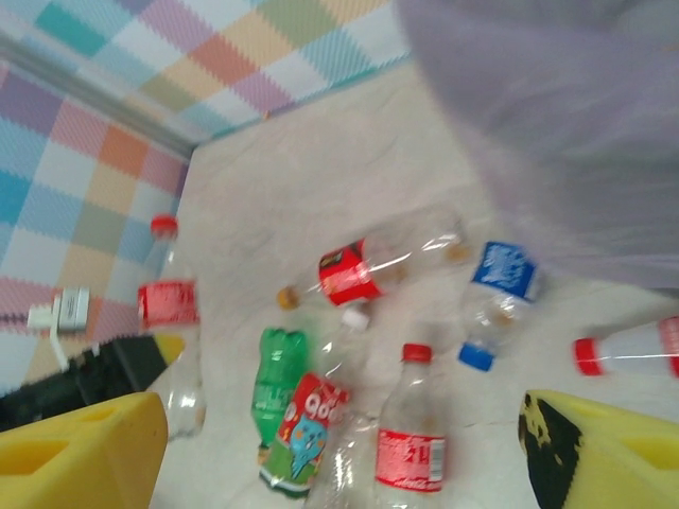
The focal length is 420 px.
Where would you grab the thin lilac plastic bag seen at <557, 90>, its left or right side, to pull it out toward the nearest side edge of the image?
right

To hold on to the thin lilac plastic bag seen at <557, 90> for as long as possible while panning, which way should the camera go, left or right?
right

